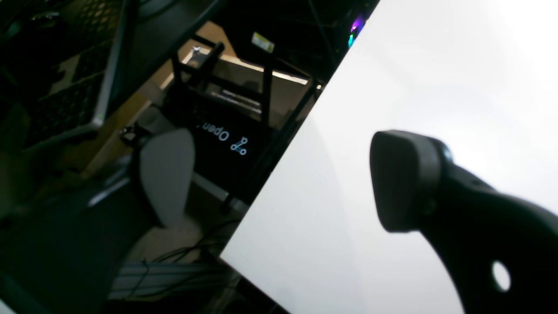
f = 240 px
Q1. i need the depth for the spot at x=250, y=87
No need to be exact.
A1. 38 inches

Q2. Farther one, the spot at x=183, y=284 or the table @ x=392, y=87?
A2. the spot at x=183, y=284

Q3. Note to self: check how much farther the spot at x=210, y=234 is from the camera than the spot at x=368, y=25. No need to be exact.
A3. 30 inches

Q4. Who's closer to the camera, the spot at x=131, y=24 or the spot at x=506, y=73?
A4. the spot at x=506, y=73

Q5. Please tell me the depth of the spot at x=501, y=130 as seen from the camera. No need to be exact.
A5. 10 inches

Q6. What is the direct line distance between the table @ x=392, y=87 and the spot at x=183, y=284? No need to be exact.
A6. 27 inches

